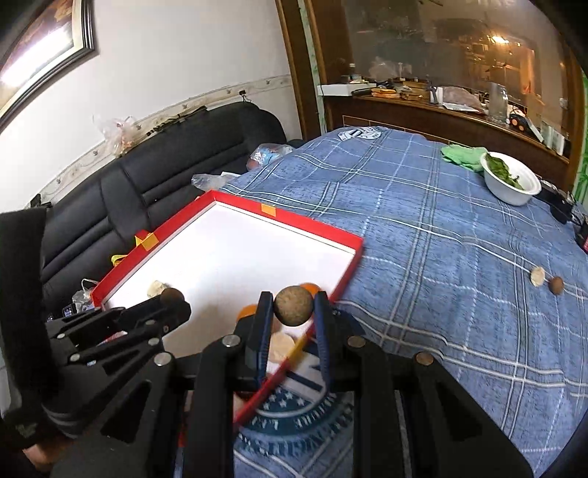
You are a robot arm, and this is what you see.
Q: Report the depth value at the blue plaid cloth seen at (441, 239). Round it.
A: 9 inches
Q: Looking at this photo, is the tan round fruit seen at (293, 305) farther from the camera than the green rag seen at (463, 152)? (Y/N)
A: N
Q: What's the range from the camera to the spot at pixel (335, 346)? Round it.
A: 3 inches
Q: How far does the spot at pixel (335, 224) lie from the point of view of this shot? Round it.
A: 11 inches
